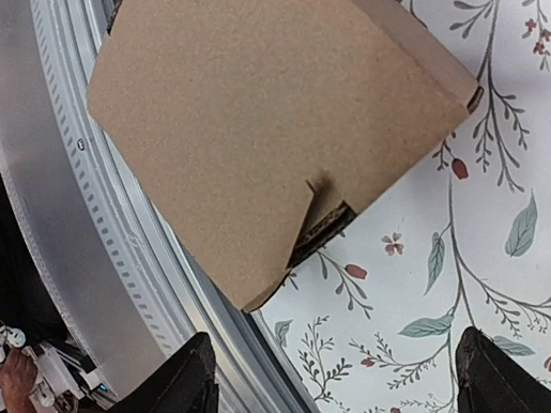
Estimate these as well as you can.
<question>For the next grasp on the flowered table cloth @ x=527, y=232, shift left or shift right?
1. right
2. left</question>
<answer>1</answer>
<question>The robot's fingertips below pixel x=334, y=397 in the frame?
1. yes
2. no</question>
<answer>2</answer>
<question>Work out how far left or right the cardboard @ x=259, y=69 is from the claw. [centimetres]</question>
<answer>Left: 1.9 cm.</answer>
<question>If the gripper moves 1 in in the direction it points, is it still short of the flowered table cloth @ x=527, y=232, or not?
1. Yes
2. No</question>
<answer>1</answer>
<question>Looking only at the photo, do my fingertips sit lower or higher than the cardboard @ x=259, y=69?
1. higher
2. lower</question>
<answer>2</answer>
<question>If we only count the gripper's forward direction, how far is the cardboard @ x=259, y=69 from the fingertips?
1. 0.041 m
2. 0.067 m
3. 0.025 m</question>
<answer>3</answer>
